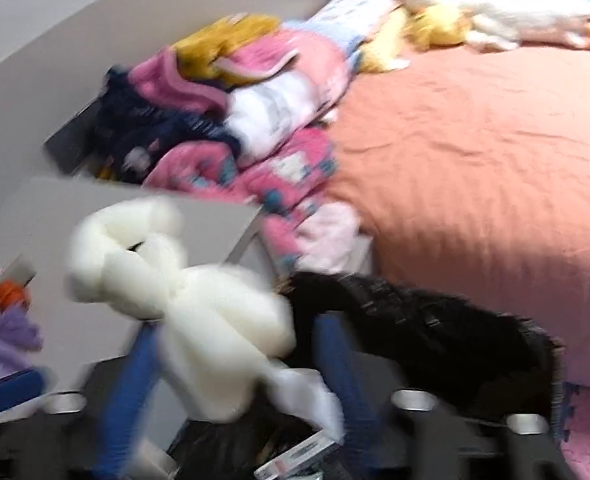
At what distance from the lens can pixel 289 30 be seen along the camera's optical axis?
929 mm

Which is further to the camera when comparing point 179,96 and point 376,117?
point 376,117

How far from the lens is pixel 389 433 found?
79 mm

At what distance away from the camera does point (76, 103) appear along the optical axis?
0.665m

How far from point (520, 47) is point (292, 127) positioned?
0.895 meters

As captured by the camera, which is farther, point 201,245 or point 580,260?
point 580,260

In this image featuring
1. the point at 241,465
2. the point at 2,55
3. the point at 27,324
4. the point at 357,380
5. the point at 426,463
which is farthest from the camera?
the point at 2,55

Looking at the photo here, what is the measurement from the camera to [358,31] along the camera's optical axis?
115.9 cm

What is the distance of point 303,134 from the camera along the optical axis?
81.5cm

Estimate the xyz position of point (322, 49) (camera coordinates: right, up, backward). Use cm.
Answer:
(8.0, 46.5, -90.3)

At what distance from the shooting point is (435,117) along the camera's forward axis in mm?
909

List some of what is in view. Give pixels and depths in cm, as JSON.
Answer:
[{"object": "bin", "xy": [435, 327], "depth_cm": 38.9}]

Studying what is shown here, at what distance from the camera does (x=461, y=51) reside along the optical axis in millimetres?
1104

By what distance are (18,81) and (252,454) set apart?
28.28 inches

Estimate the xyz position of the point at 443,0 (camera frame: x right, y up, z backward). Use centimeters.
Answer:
(56.4, 83.8, -117.3)

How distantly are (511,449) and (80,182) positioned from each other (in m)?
0.621

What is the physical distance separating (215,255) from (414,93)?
2.793 feet

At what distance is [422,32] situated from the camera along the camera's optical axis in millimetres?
1143
